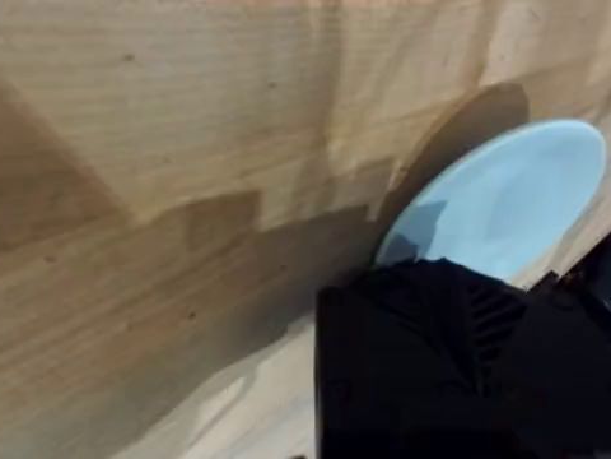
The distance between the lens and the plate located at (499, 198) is 19.6 centimeters.
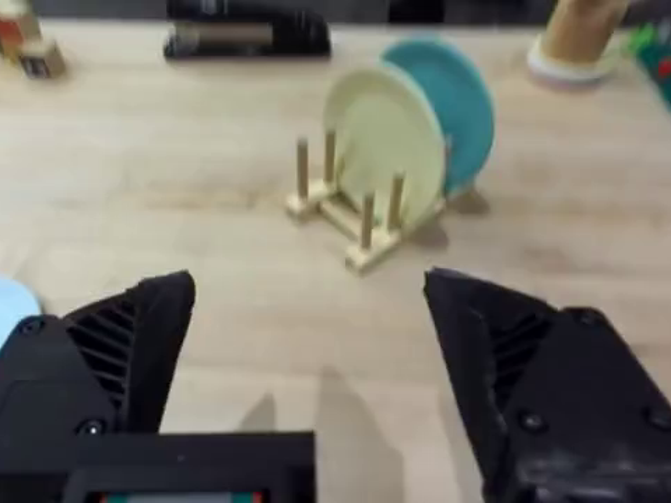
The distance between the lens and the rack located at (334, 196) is 40.1 centimeters.
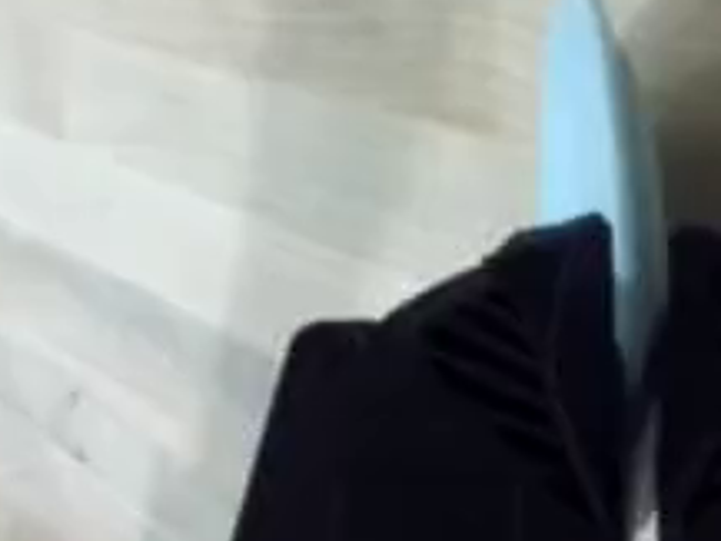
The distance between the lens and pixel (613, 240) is 18.0 centimeters.
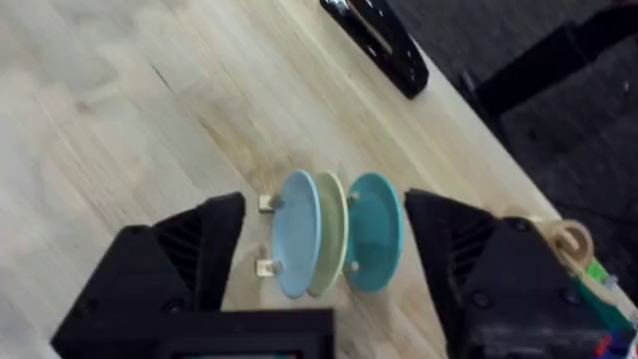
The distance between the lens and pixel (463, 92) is 157.6 centimeters.
